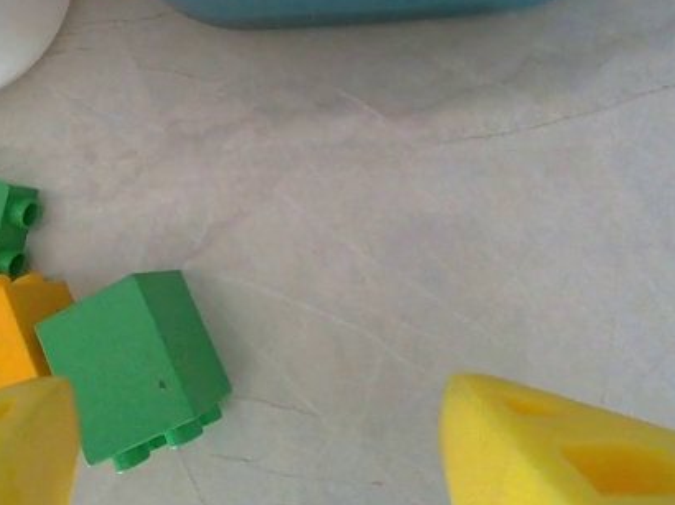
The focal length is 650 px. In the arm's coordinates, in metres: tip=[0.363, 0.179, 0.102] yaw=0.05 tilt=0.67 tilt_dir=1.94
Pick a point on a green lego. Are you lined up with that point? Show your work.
Green lego: pixel (130, 362)
Spot straight below the gripper: (334, 349)
Gap right in the picture: about -0.046 m
Gap up in the picture: about -0.001 m
Picture right, in the arm's axes = (cos(yaw), sin(yaw)) = (cos(0.05), sin(0.05)) = (0.999, 0.050)
Picture up, in the arm's axes = (-sin(yaw), cos(yaw)) = (-0.050, 0.999)
Move = gap right * picture right + gap up * picture up = -0.046 * (0.999, 0.050) + (-0.001) * (-0.050, 0.999) = (-0.046, -0.003) m
New position = tip + move = (0.363, 0.179) + (-0.046, -0.003) = (0.317, 0.176) m
Length of the move = sqrt((-0.046)^2 + (-0.003)^2) = 0.046 m
Lined up (within 0.02 m)? 0.046 >= 0.02, so no
